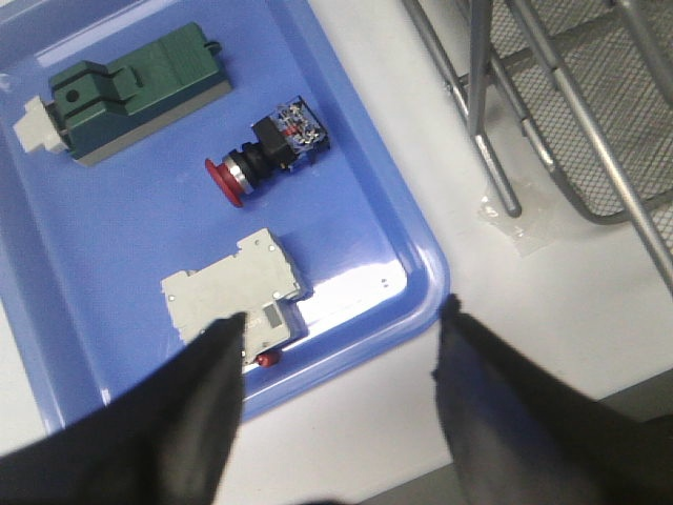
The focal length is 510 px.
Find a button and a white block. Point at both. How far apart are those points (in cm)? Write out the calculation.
Button: at (268, 153), depth ≈ 32.5 cm
White block: at (237, 300), depth ≈ 30.6 cm
Offset in the image plane ≈ 9.2 cm
Depth offset = 32.5 − 30.6 = 1.9 cm
Total distance = √(offset in the image plane² + depth offset²) = √(9.2² + 1.9²) = 9.4 cm
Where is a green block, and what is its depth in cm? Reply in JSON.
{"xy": [127, 95], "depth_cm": 34.0}
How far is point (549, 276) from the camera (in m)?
0.324
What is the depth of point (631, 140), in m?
0.331
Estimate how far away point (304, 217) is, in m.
0.345
